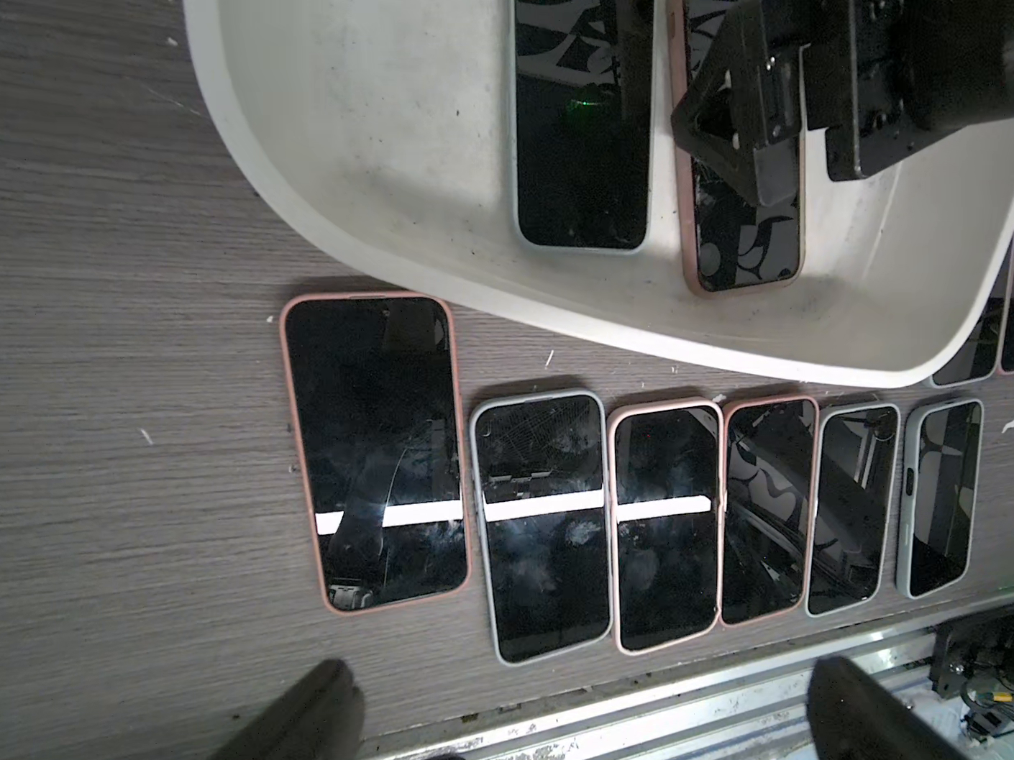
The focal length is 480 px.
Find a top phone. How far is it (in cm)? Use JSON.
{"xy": [584, 43], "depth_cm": 23.0}
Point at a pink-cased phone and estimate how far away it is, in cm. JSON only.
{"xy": [354, 295], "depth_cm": 22.0}
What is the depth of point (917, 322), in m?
0.282
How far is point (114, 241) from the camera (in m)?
0.192
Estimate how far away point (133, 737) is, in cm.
22.6
